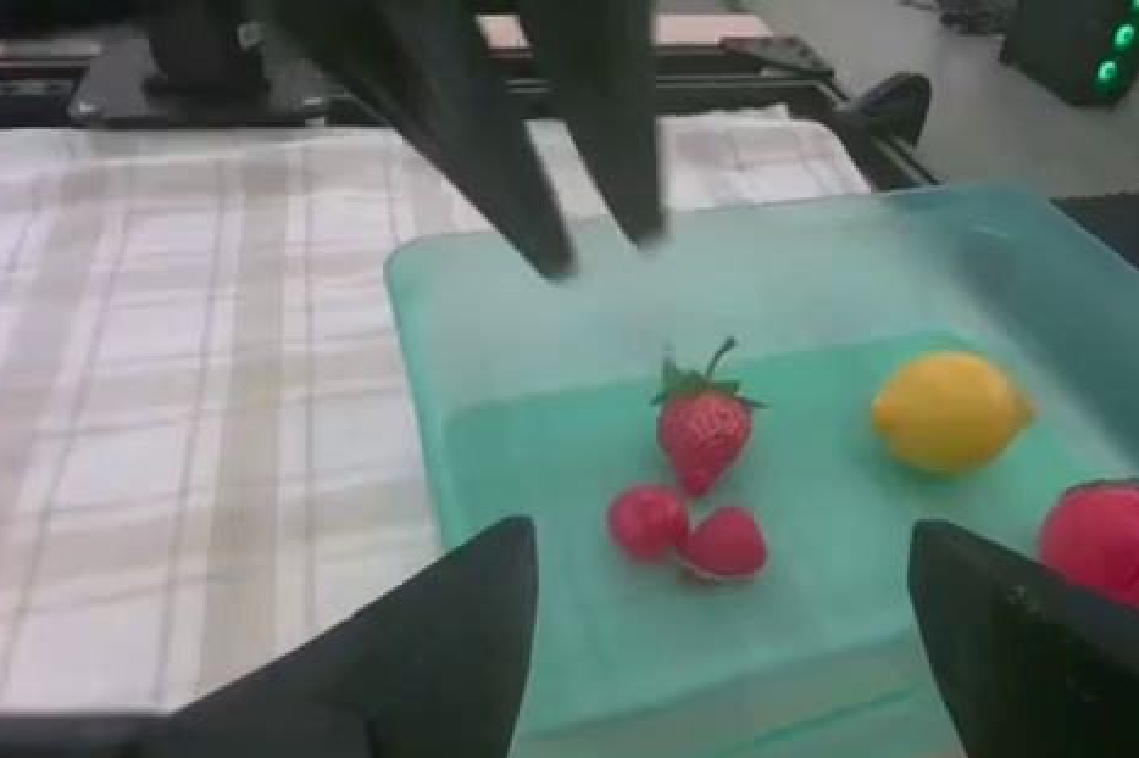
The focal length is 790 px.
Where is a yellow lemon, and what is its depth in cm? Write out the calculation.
Pixel: (947, 405)
Edge pixels: (890, 451), (1002, 373)
Size in pixels = sqrt((1002 - 890)**2 + (451 - 373)**2) = 136 px
Real size ~ 4.6 cm
Depth = focal length * real size / size in pixels = 790 * 4.6 / 136 = 26.7 cm
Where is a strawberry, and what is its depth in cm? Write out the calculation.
Pixel: (703, 415)
Edge pixels: (656, 439), (748, 398)
Size in pixels = sqrt((748 - 656)**2 + (439 - 398)**2) = 101 px
Real size ~ 3.4 cm
Depth = focal length * real size / size in pixels = 790 * 3.4 / 101 = 26.6 cm
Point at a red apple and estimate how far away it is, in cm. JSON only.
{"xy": [1120, 539], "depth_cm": 23.3}
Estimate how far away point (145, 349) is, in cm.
30.6
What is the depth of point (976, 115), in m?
2.700
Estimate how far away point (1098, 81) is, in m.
2.817
